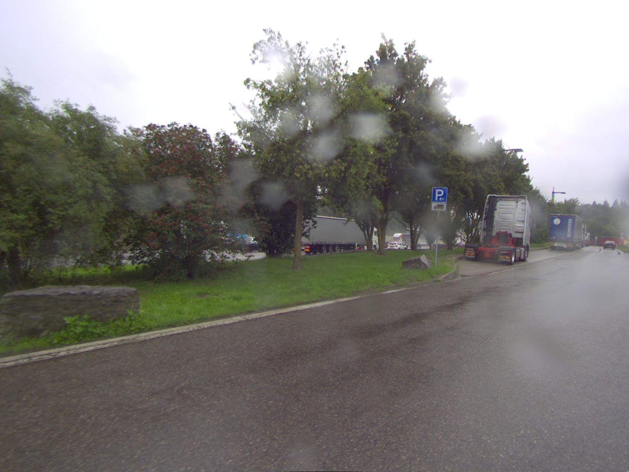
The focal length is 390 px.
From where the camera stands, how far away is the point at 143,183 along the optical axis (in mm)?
9676

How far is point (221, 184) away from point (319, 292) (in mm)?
4476

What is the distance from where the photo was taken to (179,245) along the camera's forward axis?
1032 cm

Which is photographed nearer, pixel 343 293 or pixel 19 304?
pixel 19 304

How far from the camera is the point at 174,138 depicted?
10768 millimetres

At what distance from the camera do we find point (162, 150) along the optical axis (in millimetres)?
10808

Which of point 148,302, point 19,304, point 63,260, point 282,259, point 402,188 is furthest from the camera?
point 402,188

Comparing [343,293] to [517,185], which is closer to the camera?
[343,293]

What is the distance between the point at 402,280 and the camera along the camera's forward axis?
12.2 m

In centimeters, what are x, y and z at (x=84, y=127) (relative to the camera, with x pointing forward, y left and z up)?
(879, 511, 232)

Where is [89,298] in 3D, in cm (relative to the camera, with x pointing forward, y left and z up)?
(548, 313, -84)

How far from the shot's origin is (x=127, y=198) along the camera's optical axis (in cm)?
953

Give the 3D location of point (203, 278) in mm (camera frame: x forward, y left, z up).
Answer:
(10651, 3026, -1119)

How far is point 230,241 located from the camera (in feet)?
36.7

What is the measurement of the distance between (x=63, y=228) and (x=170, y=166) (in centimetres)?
321

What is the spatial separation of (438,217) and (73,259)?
1190 inches

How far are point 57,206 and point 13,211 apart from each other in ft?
2.47

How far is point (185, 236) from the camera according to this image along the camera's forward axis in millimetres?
11479

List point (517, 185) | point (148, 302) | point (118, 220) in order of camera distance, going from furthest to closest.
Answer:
point (517, 185) → point (118, 220) → point (148, 302)

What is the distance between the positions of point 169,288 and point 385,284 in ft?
18.8

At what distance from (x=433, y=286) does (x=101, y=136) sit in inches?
356

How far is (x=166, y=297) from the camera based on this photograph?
7847 millimetres
